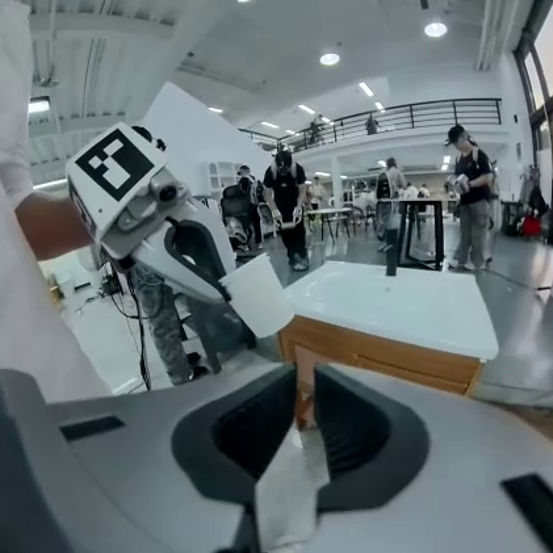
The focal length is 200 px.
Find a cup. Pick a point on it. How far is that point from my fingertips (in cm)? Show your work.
Where the fingertips would meet: at (293, 356), depth: about 10.7 cm
Cup: at (262, 296), depth: about 20.8 cm
Ahead = object depth - fingertip depth = 20.8 - 10.7 = 10.1 cm
Right of the fingertips: about -3.9 cm
Down from the fingertips: about -1.7 cm
Total distance = sqrt(ahead^2 + right^2 + down^2) = sqrt(10.1^2 + (-3.9)^2 + (-1.7)^2) = 11.0 cm
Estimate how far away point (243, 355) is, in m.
1.378
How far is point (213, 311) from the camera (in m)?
1.441
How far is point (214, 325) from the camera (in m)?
1.448
